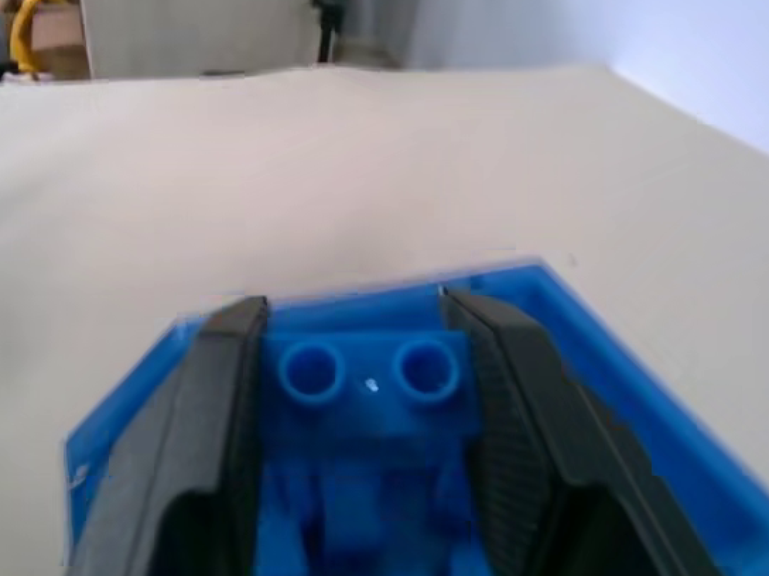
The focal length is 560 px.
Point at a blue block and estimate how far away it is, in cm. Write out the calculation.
Location: (337, 391)
Opposite edges: (368, 334), (370, 451)
Size in the image = sqrt((370 - 368)^2 + (451 - 334)^2) = 117 px
Actual size: about 1.6 cm
Depth = focal length * actual size / size in the image = 560 * 1.6 / 117 = 7.7 cm
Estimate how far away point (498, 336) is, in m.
0.07
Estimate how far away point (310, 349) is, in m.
0.08
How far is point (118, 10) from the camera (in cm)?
81.7
